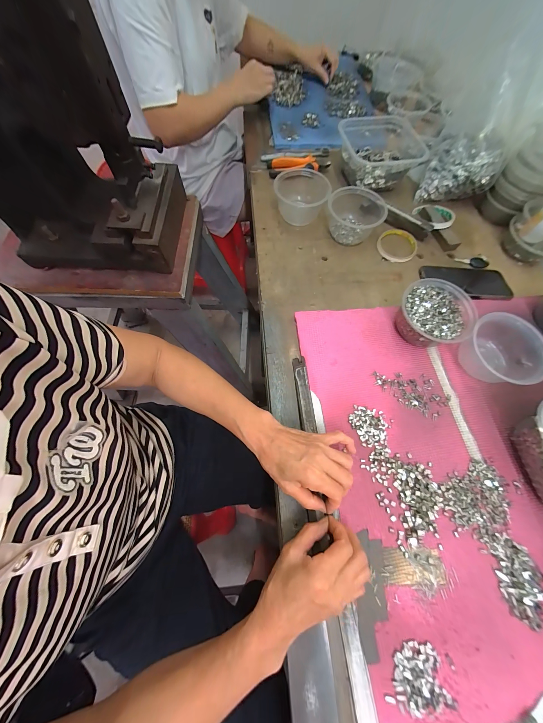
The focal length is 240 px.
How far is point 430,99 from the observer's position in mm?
712

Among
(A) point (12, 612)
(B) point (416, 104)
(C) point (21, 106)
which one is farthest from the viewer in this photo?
(B) point (416, 104)

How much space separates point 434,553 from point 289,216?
2.060 ft

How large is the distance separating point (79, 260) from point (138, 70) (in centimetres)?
41.4

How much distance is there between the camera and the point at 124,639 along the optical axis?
1.230ft

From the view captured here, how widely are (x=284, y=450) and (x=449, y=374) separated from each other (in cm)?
31.6

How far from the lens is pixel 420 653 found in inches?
10.48

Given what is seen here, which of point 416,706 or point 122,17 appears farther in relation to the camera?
point 122,17

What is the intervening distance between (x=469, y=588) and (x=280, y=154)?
2.898 ft

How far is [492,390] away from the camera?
38.6 centimetres

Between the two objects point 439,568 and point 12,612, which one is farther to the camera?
point 439,568

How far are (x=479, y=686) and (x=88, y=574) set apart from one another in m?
0.433

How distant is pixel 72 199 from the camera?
0.423 meters

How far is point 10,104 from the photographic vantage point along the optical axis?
0.986ft

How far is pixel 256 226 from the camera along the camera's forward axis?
1.680 feet

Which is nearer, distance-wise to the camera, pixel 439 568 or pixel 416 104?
pixel 439 568

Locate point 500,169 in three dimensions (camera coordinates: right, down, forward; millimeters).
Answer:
(478, -401, 498)

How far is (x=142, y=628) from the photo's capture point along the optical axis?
38.5 cm

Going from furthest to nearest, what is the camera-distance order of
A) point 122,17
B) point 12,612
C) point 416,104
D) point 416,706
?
point 416,104 → point 122,17 → point 416,706 → point 12,612

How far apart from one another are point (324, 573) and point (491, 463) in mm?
296

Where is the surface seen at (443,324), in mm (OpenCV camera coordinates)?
(278, -59, 386)

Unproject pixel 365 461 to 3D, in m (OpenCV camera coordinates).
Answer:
(0.135, 0.144, 0.343)

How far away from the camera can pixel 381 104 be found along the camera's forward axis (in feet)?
2.295
